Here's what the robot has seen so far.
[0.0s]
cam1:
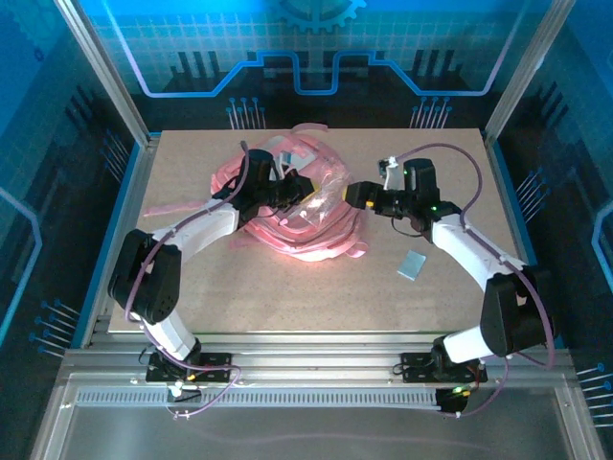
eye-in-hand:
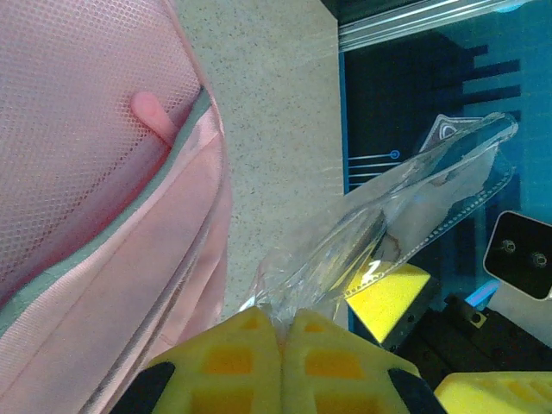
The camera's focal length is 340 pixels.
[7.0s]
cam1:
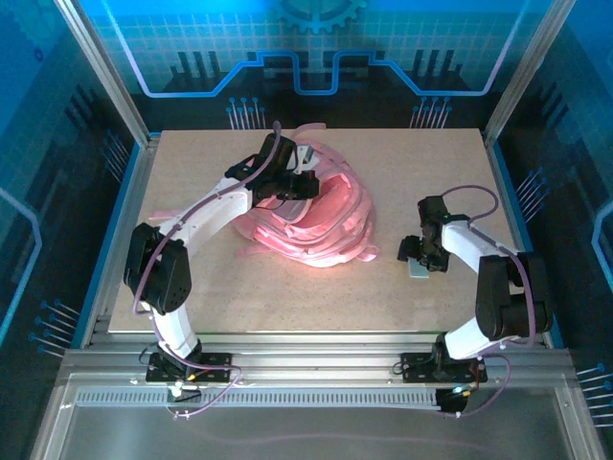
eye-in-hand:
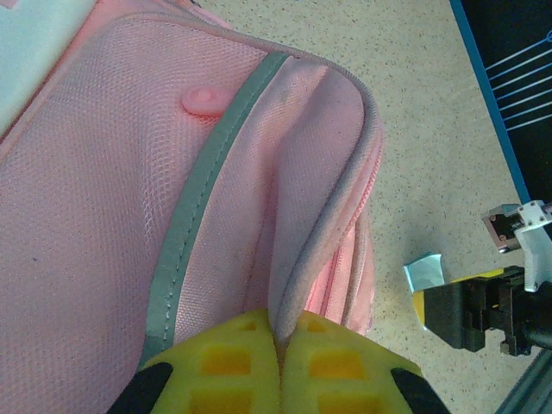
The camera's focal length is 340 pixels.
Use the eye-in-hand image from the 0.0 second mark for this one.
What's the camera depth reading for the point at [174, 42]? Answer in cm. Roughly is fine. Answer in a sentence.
That's 17 cm.

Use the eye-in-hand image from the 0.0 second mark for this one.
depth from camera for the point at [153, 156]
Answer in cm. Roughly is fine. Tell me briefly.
Looks like 16 cm.

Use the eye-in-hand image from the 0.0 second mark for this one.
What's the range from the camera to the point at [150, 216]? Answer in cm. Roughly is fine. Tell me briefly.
Approximately 16 cm.

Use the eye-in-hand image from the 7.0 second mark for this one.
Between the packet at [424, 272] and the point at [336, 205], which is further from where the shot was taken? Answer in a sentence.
The packet at [424, 272] sits farther back.

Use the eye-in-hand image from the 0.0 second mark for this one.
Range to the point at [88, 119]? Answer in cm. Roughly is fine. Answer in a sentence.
It's about 13 cm away.

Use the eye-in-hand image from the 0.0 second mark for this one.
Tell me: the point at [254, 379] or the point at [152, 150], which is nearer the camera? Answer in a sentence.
The point at [254, 379] is the nearer one.

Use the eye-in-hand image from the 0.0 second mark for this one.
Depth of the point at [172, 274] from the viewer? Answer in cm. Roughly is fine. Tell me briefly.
17 cm, roughly.

